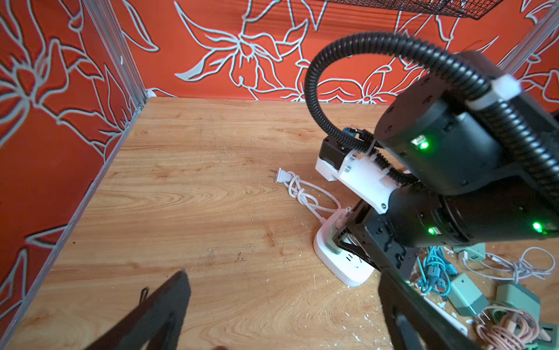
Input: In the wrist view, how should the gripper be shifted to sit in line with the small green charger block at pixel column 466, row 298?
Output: Right by 10.9 inches, down by 8.2 inches
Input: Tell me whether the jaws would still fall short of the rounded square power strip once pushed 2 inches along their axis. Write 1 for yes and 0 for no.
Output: 1
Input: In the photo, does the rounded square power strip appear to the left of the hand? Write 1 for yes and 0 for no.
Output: 0
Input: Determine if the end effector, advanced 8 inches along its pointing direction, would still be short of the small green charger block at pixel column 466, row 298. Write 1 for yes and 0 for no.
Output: 0
